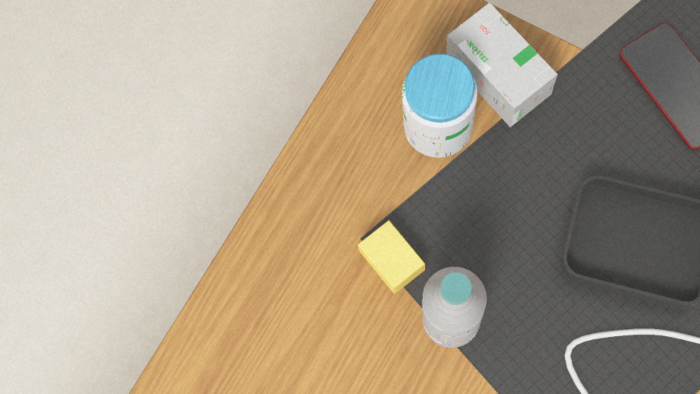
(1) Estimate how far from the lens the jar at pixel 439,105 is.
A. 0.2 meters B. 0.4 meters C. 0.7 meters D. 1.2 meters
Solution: D
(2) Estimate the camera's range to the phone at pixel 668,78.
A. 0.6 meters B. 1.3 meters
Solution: B
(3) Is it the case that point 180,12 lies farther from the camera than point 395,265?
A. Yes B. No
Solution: A
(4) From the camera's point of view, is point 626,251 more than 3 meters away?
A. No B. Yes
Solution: A
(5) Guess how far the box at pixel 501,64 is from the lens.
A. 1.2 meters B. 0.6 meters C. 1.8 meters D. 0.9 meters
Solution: A
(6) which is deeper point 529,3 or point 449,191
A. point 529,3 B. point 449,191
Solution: A
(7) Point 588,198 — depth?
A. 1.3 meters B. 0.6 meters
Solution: A
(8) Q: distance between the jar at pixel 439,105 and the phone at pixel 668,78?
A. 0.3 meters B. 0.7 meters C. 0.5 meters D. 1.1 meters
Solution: A
